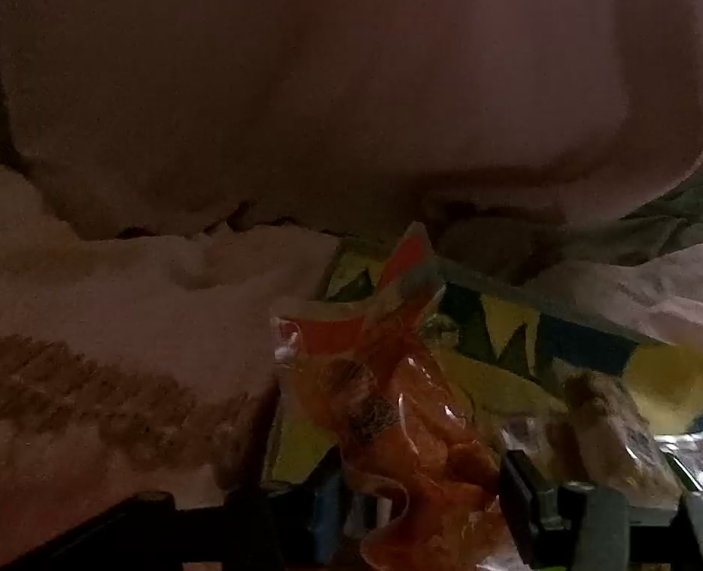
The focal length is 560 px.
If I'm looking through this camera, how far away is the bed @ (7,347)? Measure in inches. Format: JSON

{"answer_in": 10.2}

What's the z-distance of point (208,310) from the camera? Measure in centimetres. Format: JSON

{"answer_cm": 35.2}

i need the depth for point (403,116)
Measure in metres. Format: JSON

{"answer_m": 0.554}

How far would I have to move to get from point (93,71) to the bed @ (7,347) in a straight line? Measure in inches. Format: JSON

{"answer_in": 11.4}

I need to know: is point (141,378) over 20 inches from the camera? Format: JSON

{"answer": false}

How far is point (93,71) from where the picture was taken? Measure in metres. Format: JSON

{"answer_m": 0.440}

